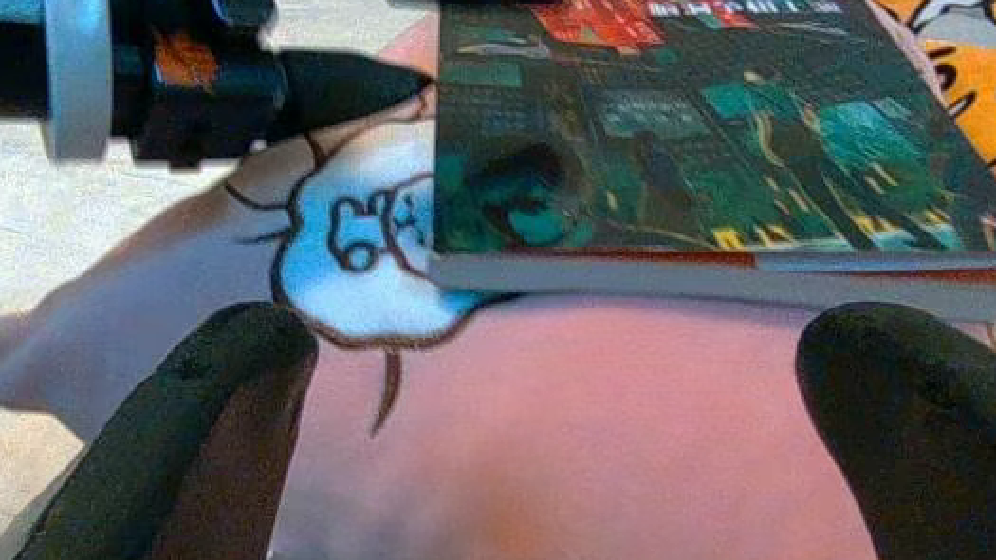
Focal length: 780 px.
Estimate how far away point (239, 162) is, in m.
0.217
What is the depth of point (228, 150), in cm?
20.8
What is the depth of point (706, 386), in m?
0.168
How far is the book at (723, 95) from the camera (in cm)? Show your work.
Actual size ≈ 14.3 cm
Endpoints: (440, 80), (944, 108)
Size in the image = √((944 - 440)² + (108 - 80)²) = 505 px
Depth = focal length × actual size / size in the image = 780 × 14.3 / 505 = 22.1 cm
